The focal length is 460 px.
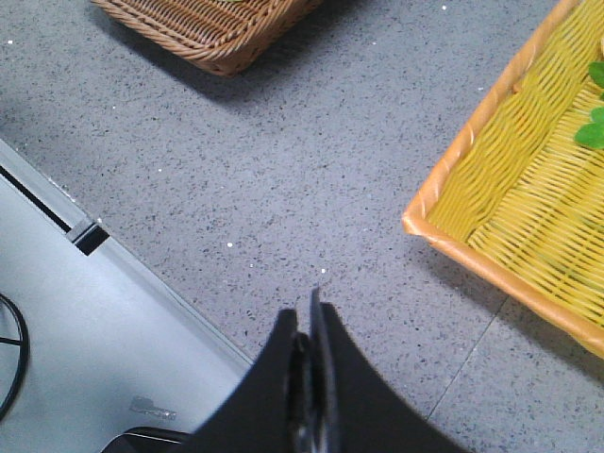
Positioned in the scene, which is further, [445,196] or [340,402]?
[445,196]

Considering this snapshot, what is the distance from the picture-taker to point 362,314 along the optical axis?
1.033ft

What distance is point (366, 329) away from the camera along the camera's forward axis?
1.016ft

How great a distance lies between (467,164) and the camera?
0.300 metres

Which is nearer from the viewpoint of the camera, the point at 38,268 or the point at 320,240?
the point at 320,240

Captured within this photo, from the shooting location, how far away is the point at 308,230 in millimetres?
349

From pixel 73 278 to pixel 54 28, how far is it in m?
0.673

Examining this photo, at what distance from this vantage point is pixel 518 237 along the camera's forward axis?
0.323 metres

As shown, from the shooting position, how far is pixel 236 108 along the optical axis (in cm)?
41.3

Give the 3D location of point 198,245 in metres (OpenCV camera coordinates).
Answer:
(-0.075, 0.023, 0.348)

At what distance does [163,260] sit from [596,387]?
29.5cm

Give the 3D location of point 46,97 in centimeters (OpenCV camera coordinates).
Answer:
(-23.4, -10.9, 43.5)

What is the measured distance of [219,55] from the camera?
356mm

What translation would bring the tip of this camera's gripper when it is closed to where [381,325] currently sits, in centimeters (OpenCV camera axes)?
(5.2, 4.1, 19.4)

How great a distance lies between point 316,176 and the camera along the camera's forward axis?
37.2 cm

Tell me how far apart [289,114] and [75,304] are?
81.0 centimetres

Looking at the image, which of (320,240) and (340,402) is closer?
(340,402)

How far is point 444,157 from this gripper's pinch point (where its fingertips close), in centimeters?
20.8

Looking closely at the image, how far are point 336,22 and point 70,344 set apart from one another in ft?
2.845

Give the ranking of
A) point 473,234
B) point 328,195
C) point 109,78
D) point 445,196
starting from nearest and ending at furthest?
point 445,196 → point 473,234 → point 328,195 → point 109,78

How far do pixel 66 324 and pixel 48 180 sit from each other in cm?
71.6

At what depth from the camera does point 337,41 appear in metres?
0.445

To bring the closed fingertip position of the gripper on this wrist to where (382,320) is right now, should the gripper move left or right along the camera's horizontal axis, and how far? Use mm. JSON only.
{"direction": "right", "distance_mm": 53}

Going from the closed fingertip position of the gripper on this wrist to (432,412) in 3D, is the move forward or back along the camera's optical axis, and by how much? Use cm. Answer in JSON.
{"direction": "forward", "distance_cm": 16.6}

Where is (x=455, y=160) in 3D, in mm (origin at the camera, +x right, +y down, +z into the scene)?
(98, -34, 291)

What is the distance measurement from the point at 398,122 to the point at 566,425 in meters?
0.245

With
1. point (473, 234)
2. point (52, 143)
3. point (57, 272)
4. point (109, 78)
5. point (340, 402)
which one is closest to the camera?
point (340, 402)
